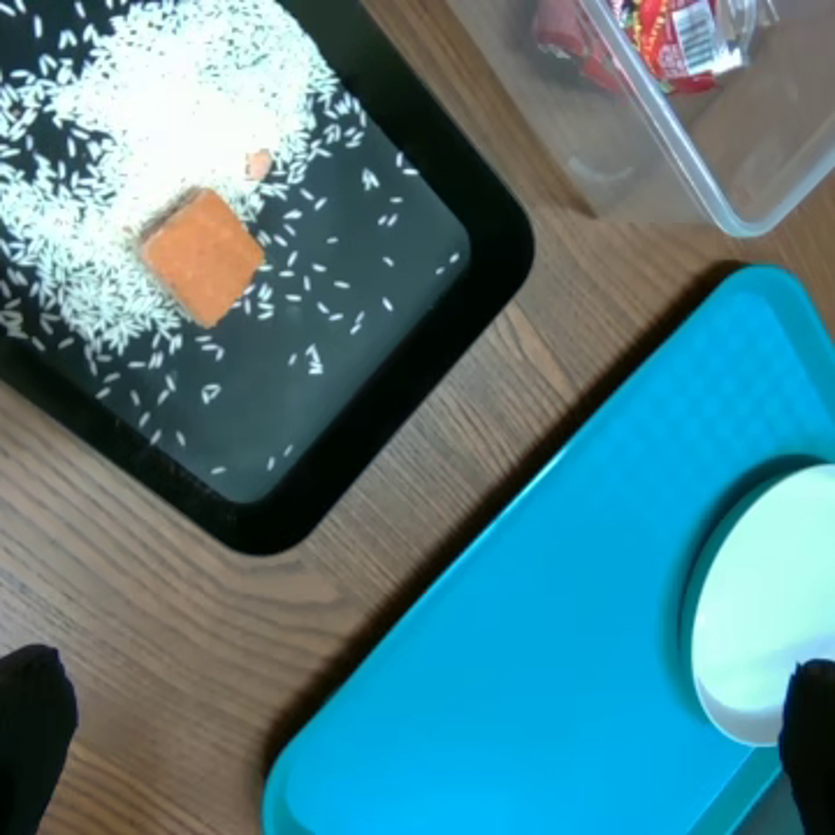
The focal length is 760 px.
Is the TCP nearer the teal tray seen at <511, 722> or the black tray seen at <258, 506>? black tray
